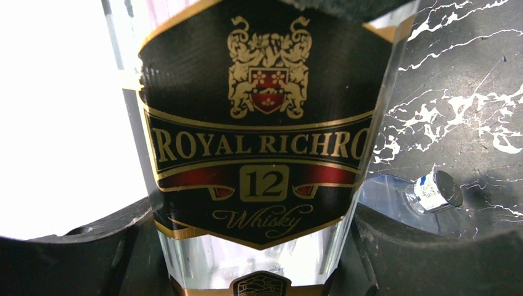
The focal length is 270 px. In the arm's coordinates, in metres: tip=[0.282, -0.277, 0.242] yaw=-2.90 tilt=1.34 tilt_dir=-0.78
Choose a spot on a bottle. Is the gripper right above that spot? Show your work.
Bottle: at (267, 77)
Spot straight below the gripper: (476, 180)
Offset right in the picture ≈ 0.092 m (measured parallel to the ground, though from here the point appears left of the landing spot)
Offset up in the picture ≈ 0.022 m
Picture right, in the arm's axes = (cos(yaw), sin(yaw)) = (cos(-2.90), sin(-2.90)) = (-0.971, -0.239)
Picture up, in the arm's axes = (-sin(yaw), cos(yaw)) = (0.239, -0.971)
Move = offset right · picture right + offset up · picture up = 0.092 · (-0.971, -0.239) + 0.022 · (0.239, -0.971) = (-0.084, -0.043) m
Target = tip + move = (0.282, -0.277) + (-0.084, -0.043) = (0.198, -0.320) m
Length of the move = √((-0.084)² + (-0.043)²) = 0.094 m
Lined up (within 0.02 m)? 0.094 ≥ 0.02, so no
